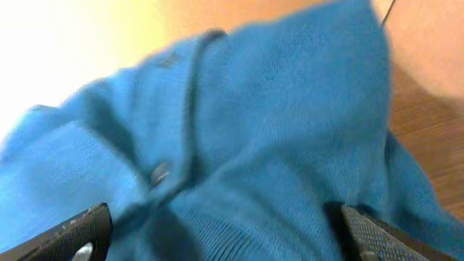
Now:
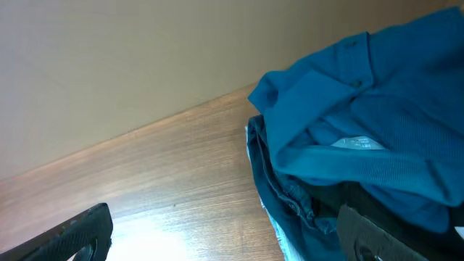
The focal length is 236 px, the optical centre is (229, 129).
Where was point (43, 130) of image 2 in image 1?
out of view
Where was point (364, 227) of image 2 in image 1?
on the gripper
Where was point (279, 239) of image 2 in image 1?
out of view
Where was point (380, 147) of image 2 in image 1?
out of view
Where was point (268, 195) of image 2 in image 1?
out of view
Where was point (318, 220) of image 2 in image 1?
out of view
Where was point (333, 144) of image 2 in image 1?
out of view
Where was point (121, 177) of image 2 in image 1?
out of view
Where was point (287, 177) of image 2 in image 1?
out of view
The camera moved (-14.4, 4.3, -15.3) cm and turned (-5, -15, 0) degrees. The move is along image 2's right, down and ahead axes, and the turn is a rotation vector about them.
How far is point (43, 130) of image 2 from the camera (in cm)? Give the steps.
Match in image 1: out of view, so can't triangulate
Estimated depth ≈ 59.9 cm
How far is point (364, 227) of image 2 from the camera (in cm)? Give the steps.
Match in image 1: it moves with the camera, so can't triangulate
Estimated depth ≈ 7.8 cm
